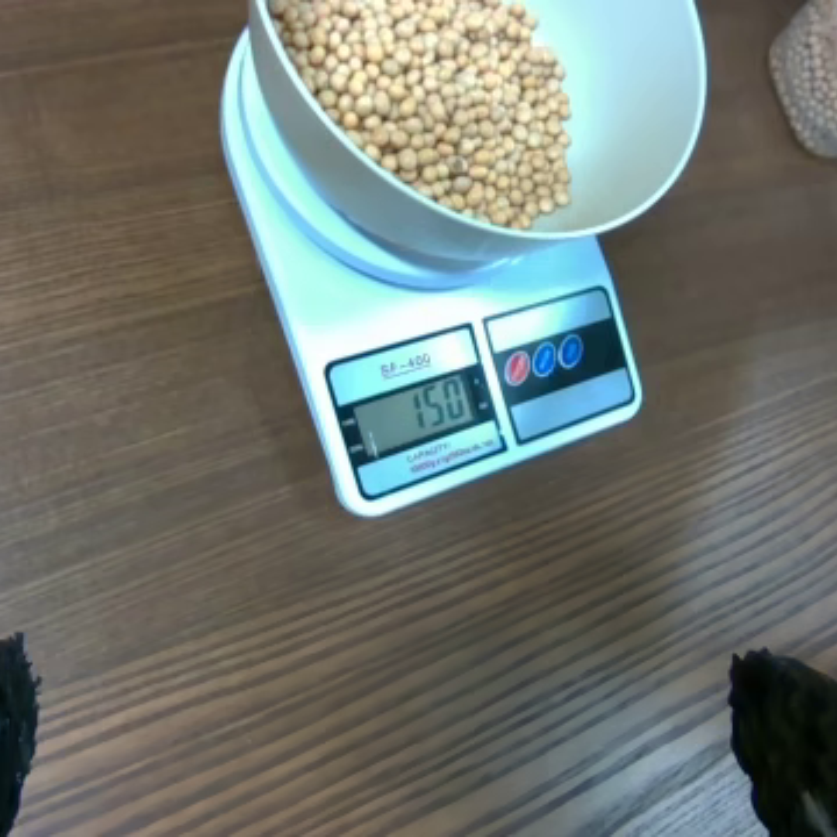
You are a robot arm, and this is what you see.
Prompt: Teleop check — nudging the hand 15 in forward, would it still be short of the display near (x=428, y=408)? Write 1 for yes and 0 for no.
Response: 0

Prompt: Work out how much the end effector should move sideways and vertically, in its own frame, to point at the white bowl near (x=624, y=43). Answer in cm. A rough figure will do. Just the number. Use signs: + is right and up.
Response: 9, 8

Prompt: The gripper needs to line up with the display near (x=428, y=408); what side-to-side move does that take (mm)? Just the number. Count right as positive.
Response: 10

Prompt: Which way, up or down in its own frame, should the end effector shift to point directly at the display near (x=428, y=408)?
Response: down

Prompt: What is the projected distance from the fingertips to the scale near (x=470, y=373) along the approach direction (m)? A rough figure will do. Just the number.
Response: 0.22

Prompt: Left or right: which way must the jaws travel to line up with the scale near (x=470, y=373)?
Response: right

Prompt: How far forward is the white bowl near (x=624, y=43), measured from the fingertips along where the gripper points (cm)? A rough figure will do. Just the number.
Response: 26

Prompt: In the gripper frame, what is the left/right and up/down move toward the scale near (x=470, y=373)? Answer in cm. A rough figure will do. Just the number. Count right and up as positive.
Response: 3, -5

